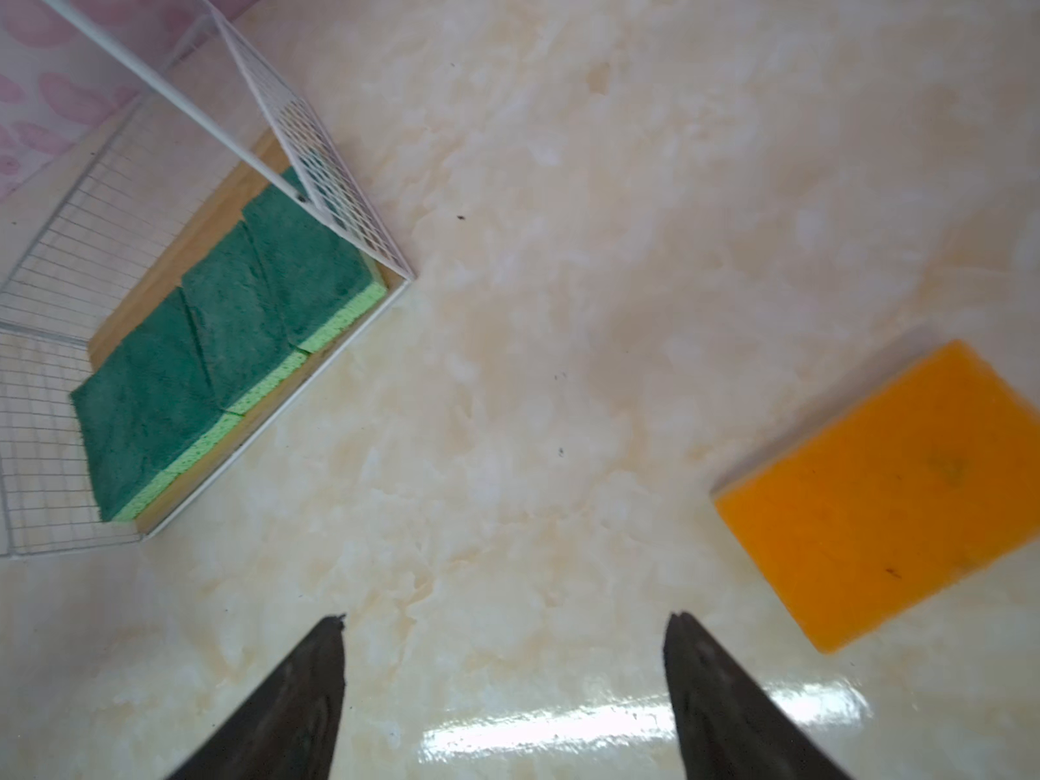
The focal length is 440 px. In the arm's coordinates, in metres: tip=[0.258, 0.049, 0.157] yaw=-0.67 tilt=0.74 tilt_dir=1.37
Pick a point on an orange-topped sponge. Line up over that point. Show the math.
Orange-topped sponge: pixel (942, 475)
Where the gripper would land: (605, 542)
Offset right in the image: about 0.136 m
Offset up in the image: about 0.033 m
Image right, in the arm's axes = (cos(yaw), sin(yaw)) = (cos(-0.67), sin(-0.67)) = (0.784, -0.621)
Image up, in the arm's axes = (-sin(yaw), cos(yaw)) = (0.621, 0.784)
Move = offset right * image right + offset up * image up = 0.136 * (0.784, -0.621) + 0.033 * (0.621, 0.784) = (0.127, -0.059) m
Goal = tip + move = (0.258, 0.049) + (0.127, -0.059) = (0.385, -0.010) m
Length of the move = sqrt(0.127^2 + (-0.059)^2) = 0.140 m
Lined up before the move (within 0.02 m)? 0.140 >= 0.02, so no
